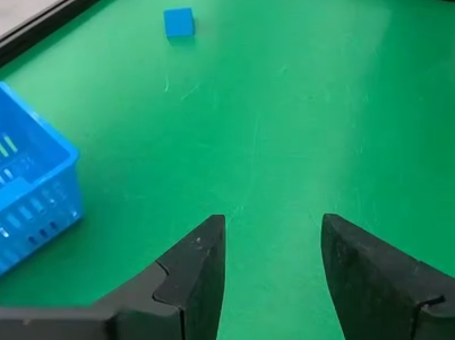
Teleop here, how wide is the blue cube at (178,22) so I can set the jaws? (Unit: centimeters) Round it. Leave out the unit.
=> 3
